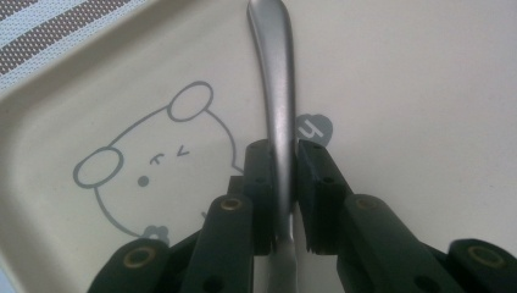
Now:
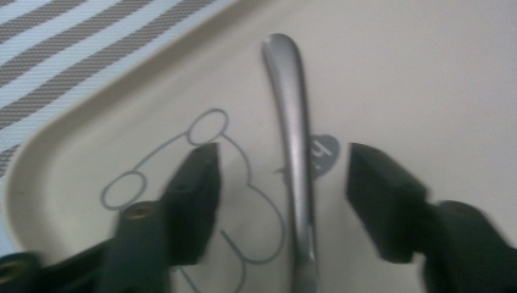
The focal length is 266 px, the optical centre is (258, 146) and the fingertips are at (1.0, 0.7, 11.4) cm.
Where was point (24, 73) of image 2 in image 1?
out of view
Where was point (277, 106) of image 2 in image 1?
[265, 81]
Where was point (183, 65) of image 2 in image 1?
[164, 30]
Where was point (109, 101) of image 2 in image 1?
[80, 69]
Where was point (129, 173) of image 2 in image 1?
[105, 149]
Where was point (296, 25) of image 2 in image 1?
out of view
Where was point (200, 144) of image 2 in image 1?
[182, 120]
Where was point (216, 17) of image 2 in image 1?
out of view
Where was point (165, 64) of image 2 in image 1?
[143, 27]
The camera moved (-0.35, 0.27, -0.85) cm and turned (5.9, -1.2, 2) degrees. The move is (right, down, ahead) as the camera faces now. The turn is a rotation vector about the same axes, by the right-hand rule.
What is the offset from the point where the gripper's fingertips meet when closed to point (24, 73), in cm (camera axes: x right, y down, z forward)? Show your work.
In image 1: out of view, so can't triangulate
Depth by eye ≈ 13.5 cm
Right of the camera = (x - centre x) × depth / focal length = (24 - 258) × 13.5 / 266 = -11.9 cm
Down from the camera = (y - centre y) × depth / focal length = (73 - 146) × 13.5 / 266 = -3.7 cm
Offset = (right, down, depth) - fingertips = (-11.9, -3.7, 13.5) - (1.0, 0.7, 11.4) = (-12.9, -4.4, 2.1) cm
Is that point where the fingertips would close? no
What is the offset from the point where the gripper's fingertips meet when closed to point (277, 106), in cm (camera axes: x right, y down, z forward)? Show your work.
In image 1: (265, 81)
Lens distortion: small
Without the rotation = (265, 81) rotated by (-5.9, 1.2, -2) degrees = (269, 109)
Shift in x = 269 - 277 = -8 px, too small to triangulate
Depth by eye ≈ 13.0 cm
Right of the camera = (x - centre x) × depth / focal length = (277 - 258) × 13.0 / 266 = 0.9 cm
Down from the camera = (y - centre y) × depth / focal length = (106 - 146) × 13.0 / 266 = -2.0 cm
Offset = (right, down, depth) - fingertips = (0.9, -2.0, 13.0) - (1.0, 0.7, 11.4) = (-0.1, -2.7, 1.6) cm
Is that point where the fingertips would close? no
